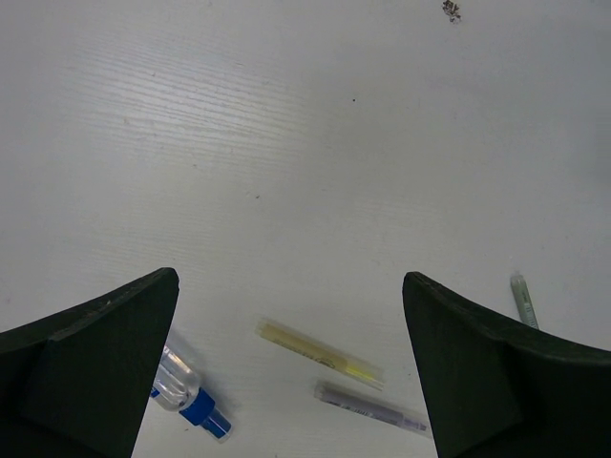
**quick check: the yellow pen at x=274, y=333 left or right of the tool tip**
left

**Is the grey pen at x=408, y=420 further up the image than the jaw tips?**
no

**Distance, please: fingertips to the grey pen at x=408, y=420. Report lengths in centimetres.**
24.5 centimetres

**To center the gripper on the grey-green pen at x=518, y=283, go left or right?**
right

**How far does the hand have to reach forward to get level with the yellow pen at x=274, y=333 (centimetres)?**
4.8 centimetres

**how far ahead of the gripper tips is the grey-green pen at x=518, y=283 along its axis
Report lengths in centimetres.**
9.6 centimetres

